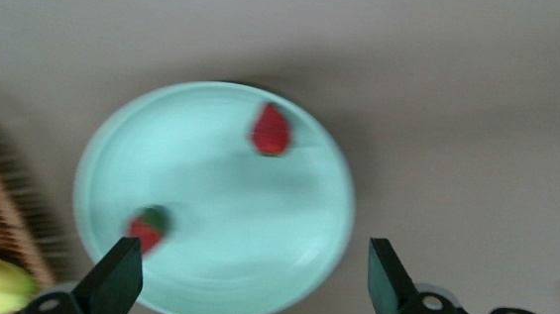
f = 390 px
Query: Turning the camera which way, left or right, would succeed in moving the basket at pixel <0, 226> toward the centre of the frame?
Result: left
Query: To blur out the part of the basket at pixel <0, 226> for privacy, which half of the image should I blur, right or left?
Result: left
